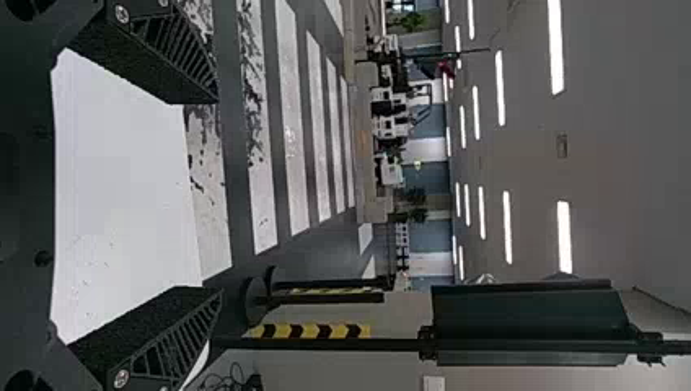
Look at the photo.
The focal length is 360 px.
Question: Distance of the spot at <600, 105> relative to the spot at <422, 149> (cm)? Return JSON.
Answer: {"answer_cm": 1159.3}

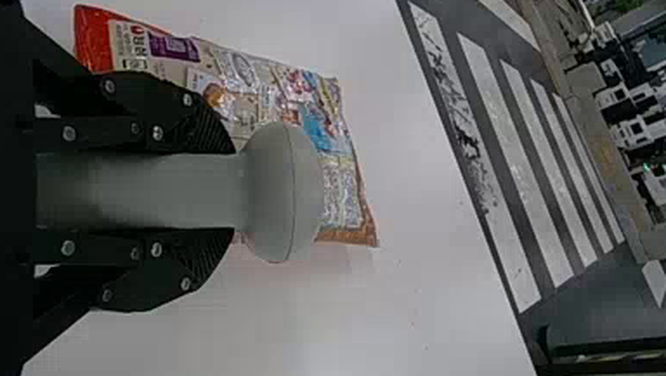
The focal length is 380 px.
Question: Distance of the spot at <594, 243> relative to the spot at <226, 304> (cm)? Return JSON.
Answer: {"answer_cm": 455.7}

